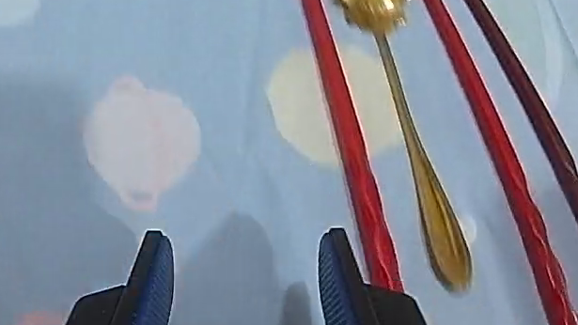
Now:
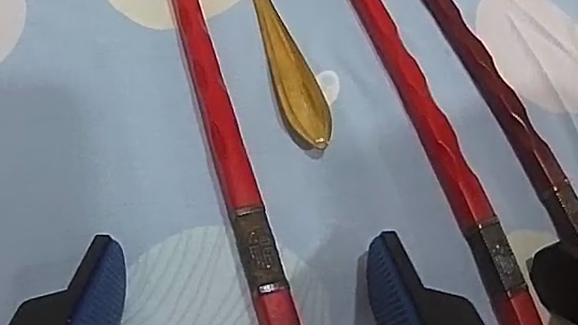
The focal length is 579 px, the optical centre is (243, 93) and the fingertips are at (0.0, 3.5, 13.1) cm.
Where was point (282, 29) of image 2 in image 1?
[431, 173]
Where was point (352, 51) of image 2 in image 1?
[487, 198]
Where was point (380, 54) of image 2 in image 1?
[509, 202]
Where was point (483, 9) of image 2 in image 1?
out of view
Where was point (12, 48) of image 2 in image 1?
[188, 170]
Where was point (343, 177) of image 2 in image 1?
[477, 316]
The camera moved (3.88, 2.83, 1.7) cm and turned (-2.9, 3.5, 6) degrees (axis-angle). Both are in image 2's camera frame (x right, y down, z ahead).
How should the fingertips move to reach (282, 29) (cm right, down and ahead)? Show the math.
Same point in image 1: (431, 173)
Lens distortion: too large to triangulate
Depth ≈ 16.0 cm
Right of the camera = (x - centre x) * depth / focal length = (282 - 243) * 16.0 / 579 = 1.1 cm
Down from the camera = (y - centre y) * depth / focal length = (29 - 93) * 16.0 / 579 = -1.8 cm
Offset = (right, down, depth) - fingertips = (1.1, -1.8, 16.0) - (0.0, 3.5, 13.1) = (1.1, -5.3, 2.9) cm
Between the fingers? no
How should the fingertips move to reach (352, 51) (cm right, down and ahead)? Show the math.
Same point in image 1: (487, 198)
Lens distortion: too large to triangulate
Depth ≈ 15.8 cm
Right of the camera = (x - centre x) * depth / focal length = (352 - 243) * 15.8 / 579 = 3.0 cm
Down from the camera = (y - centre y) * depth / focal length = (51 - 93) * 15.8 / 579 = -1.1 cm
Offset = (right, down, depth) - fingertips = (3.0, -1.1, 15.8) - (0.0, 3.5, 13.1) = (3.0, -4.6, 2.7) cm
Between the fingers? no
